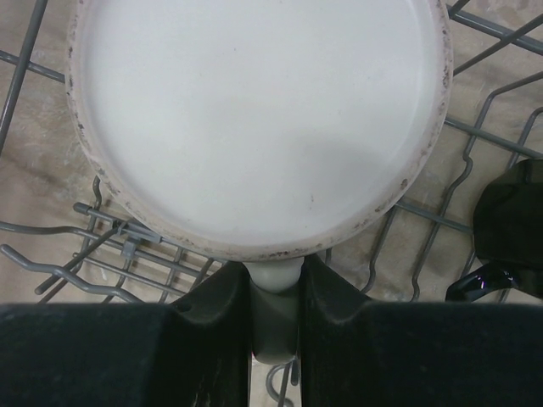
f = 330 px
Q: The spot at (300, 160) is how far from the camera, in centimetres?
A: 8.4 cm
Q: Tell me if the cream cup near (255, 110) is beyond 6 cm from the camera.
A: yes
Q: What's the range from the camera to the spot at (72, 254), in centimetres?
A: 21.5 cm
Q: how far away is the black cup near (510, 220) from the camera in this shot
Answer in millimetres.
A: 173 mm
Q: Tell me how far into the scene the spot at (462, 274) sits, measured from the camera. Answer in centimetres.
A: 21.0 cm
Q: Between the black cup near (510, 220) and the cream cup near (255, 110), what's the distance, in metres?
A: 0.159 m
